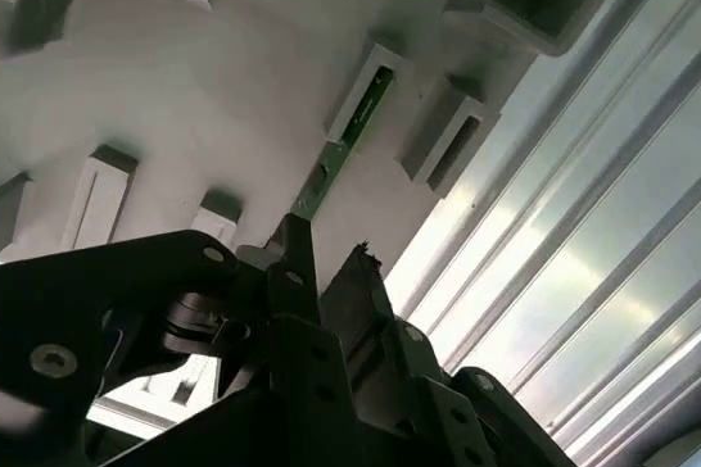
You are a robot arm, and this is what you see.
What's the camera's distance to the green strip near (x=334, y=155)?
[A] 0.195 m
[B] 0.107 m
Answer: [A]
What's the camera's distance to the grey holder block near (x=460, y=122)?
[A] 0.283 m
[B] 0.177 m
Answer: [B]
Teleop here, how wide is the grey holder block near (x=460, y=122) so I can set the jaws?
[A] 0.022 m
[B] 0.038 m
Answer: [A]
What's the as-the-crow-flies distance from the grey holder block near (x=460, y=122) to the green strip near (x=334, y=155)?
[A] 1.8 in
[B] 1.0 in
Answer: [A]
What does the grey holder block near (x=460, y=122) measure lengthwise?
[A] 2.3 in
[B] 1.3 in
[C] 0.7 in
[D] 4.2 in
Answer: [B]
